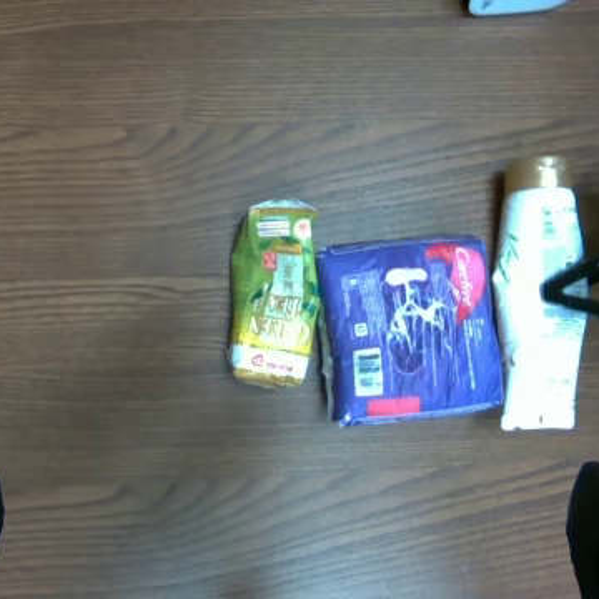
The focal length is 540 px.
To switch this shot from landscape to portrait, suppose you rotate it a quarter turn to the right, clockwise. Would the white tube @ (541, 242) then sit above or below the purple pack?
Below.
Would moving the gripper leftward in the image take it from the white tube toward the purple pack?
Yes.
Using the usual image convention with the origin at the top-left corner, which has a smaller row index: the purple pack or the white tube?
The white tube.
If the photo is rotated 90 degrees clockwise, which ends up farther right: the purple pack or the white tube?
The white tube.
